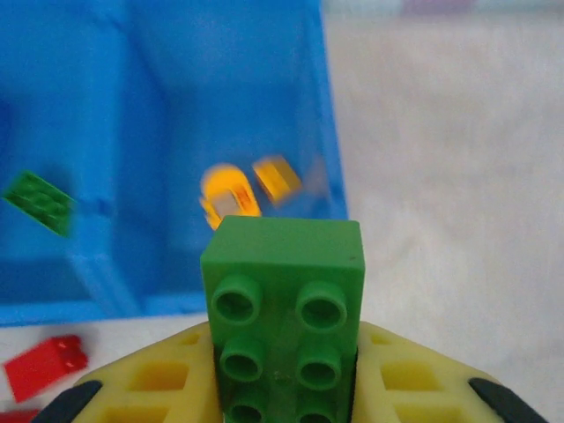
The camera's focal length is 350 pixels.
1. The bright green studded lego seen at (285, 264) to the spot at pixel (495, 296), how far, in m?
Around 0.318 m.
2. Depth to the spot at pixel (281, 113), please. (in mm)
The spot at pixel (281, 113) sits about 348 mm away.
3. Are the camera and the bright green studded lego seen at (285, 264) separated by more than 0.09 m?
no
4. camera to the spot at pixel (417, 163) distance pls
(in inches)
13.5 in.
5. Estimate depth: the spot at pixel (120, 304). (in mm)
I'd say 230 mm.
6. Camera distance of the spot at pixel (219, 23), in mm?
Depth: 276 mm.
